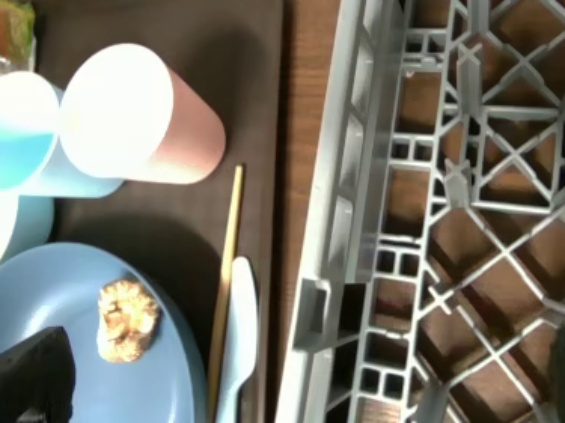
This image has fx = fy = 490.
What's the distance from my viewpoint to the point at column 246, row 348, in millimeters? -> About 313 mm.
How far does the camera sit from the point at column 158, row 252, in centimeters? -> Close to 35.2 cm.
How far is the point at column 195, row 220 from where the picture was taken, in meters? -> 0.345 m, roughly.
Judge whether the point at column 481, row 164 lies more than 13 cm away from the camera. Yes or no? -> yes
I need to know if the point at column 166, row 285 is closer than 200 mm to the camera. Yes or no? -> no
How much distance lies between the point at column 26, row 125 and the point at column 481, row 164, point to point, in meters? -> Straight line: 0.297 m.
